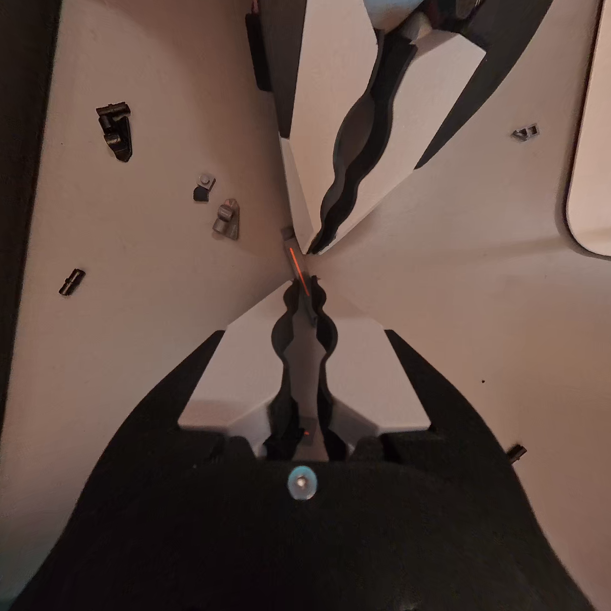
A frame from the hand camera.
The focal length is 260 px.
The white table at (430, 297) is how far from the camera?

17 centimeters

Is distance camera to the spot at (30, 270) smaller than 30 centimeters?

yes

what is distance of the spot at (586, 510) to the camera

18 centimeters

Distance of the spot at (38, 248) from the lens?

15 centimeters

